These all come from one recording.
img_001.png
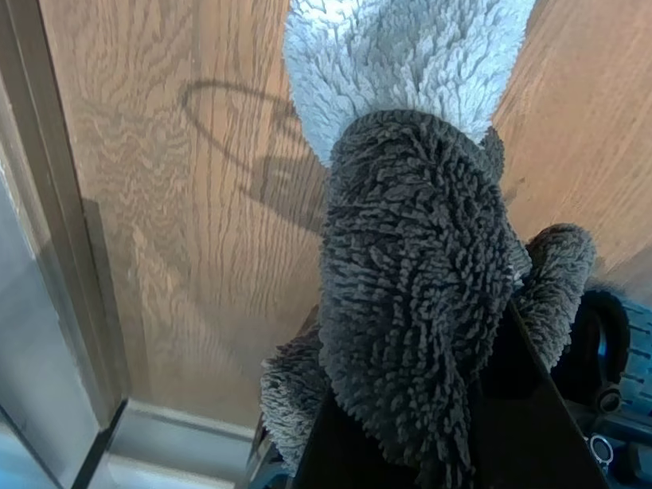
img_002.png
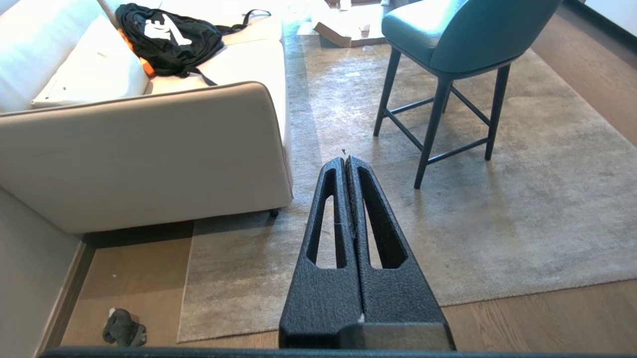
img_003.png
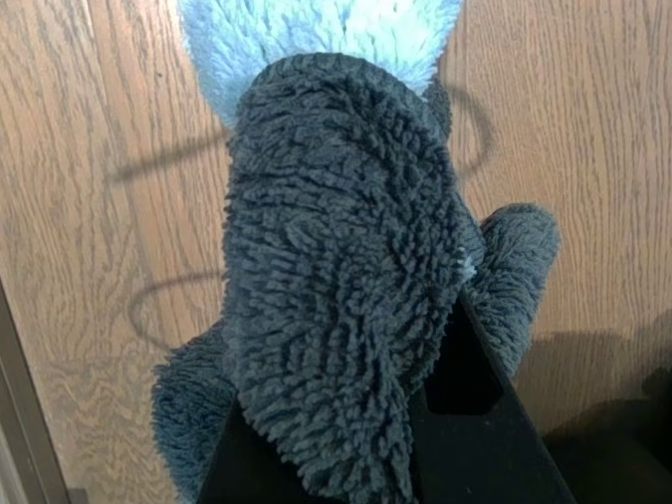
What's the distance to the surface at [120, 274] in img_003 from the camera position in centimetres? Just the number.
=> 51.3
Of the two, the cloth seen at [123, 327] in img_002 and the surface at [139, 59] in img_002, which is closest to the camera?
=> cloth seen at [123, 327] in img_002
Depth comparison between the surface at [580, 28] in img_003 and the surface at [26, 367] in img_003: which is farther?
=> surface at [26, 367] in img_003
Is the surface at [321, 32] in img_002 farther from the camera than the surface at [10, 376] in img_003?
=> yes
